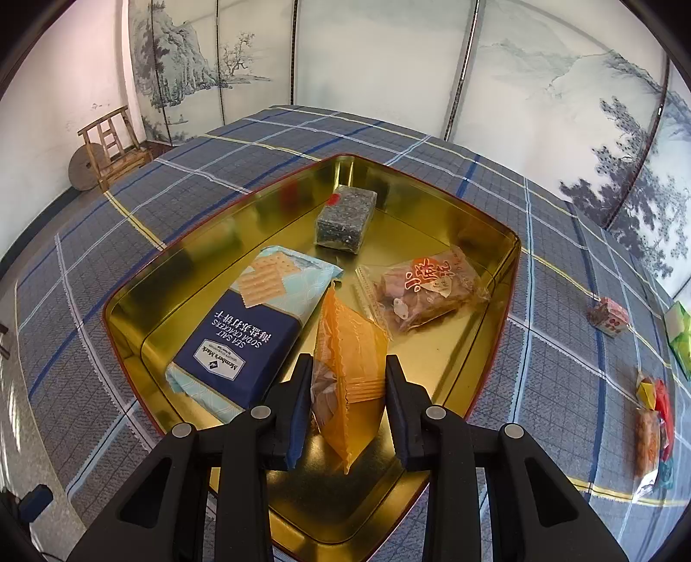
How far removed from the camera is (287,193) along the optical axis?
20.1 centimetres

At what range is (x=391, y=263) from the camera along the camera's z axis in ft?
0.69

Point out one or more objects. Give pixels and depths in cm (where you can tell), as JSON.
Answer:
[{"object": "green packet", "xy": [681, 333]}, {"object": "orange snack packet", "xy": [350, 346], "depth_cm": 10.3}, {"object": "blue soda cracker pack", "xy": [242, 333], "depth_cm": 13.9}, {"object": "small pink box", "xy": [608, 317]}, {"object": "dark speckled block", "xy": [345, 218], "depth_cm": 19.6}]

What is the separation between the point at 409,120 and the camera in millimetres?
581

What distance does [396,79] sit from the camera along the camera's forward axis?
508 mm

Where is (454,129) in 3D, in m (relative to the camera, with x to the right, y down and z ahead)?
(0.272, -0.411, 0.538)

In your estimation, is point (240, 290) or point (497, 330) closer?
point (497, 330)

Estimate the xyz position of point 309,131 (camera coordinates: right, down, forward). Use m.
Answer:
(-0.066, -0.282, 0.400)

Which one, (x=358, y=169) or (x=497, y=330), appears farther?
(x=358, y=169)

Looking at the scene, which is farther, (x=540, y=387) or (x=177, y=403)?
(x=540, y=387)

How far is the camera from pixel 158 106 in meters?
0.98

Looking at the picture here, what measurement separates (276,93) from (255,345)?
36.31 inches

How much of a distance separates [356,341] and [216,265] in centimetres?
12.9

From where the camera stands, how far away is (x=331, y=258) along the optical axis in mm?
208

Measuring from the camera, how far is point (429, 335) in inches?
6.78

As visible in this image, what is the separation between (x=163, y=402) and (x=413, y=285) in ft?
0.56

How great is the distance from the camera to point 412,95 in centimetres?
52.5

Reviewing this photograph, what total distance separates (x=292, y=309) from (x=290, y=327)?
1.2cm
